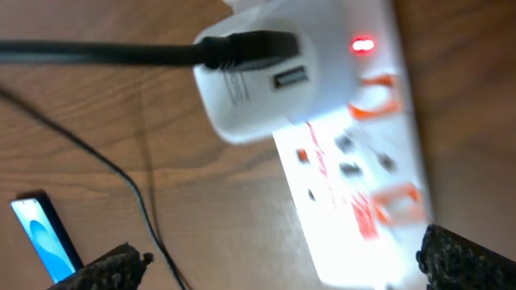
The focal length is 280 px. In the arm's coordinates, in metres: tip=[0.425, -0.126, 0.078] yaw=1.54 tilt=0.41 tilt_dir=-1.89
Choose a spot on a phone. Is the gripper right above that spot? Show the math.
Phone: at (32, 208)
Spot straight below the gripper: (314, 187)
Error right in the image ≈ -0.334 m
Error up in the image ≈ -0.096 m
Image right, in the arm's axes = (cos(yaw), sin(yaw)) = (cos(1.54), sin(1.54)) = (0.031, 1.000)
Image up, in the arm's axes = (-sin(yaw), cos(yaw)) = (-1.000, 0.031)
Move = error right * image right + error up * image up = -0.334 * (0.031, 1.000) + (-0.096) * (-1.000, 0.031) = (0.086, -0.337) m
Target = tip + move = (0.425, -0.126) + (0.086, -0.337) = (0.511, -0.463) m
Distance to move = sqrt(0.086^2 + (-0.337)^2) = 0.348 m
Lined up (within 0.02 m)? 0.348 >= 0.02, so no
